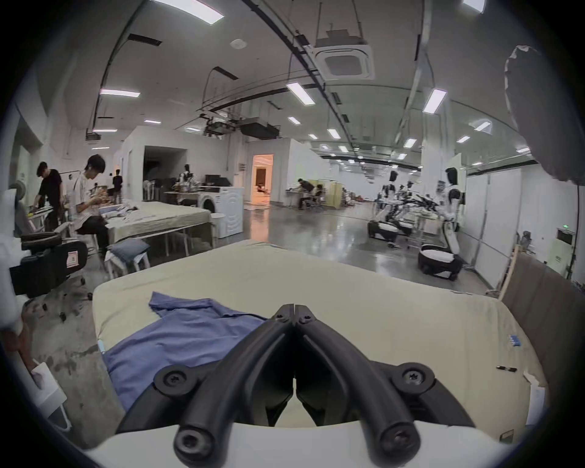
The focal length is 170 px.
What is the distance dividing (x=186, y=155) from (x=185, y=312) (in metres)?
7.17

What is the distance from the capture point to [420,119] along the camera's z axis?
4.43 metres

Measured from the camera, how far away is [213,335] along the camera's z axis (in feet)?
1.39

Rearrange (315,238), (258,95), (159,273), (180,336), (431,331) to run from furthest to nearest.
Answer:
(258,95)
(315,238)
(159,273)
(431,331)
(180,336)

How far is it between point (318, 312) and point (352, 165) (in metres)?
8.18

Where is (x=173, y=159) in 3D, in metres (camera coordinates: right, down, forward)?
(-5.024, -3.177, 5.768)

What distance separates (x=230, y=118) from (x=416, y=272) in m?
8.03

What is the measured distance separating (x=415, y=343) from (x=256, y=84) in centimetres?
742.2

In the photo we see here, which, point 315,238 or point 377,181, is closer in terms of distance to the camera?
point 315,238

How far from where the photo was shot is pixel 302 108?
6783mm

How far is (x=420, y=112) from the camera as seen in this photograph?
4.16 m

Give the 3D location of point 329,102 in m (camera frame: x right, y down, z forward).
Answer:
(1.102, -3.932, 4.118)

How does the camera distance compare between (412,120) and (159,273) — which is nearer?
(159,273)

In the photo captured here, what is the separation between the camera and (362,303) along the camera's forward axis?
660 mm

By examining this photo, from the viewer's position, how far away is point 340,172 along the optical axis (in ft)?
25.60

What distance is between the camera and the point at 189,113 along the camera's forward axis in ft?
18.99

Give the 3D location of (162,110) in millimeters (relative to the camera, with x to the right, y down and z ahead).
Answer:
(-5506, -5268, 4685)

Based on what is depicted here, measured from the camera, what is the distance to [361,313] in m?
0.59

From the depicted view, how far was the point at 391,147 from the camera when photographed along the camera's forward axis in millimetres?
7127

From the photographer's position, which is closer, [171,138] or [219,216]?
[219,216]

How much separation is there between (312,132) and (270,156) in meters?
2.56

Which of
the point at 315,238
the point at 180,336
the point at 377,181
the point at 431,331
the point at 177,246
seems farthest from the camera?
the point at 377,181

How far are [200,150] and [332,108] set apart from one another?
17.662 feet
